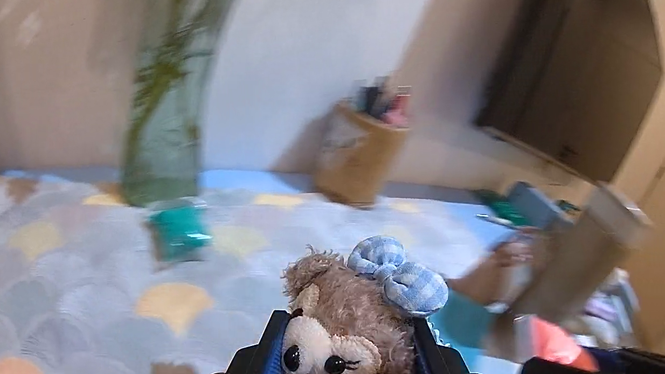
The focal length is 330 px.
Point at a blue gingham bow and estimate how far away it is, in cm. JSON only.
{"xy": [413, 288], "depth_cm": 11.2}
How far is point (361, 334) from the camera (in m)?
0.104
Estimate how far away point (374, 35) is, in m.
0.363
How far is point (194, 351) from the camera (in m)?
0.197
